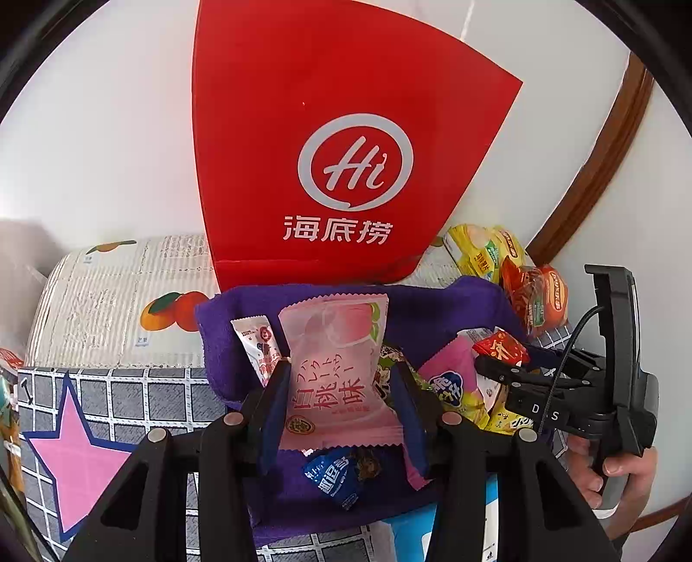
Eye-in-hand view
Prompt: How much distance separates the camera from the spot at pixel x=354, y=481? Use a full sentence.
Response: The z-distance from the camera to the spot at pixel x=354, y=481 is 17.2 cm.

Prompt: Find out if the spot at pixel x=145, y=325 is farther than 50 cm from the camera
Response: No.

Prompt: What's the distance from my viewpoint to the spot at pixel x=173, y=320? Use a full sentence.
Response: Judging by eye, the spot at pixel x=173, y=320 is 23.3 cm from the camera.

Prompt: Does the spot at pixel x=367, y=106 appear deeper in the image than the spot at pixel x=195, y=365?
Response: No.

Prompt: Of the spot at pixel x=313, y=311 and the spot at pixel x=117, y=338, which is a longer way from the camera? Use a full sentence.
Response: For the spot at pixel x=313, y=311 versus the spot at pixel x=117, y=338, the deeper object is the spot at pixel x=117, y=338.

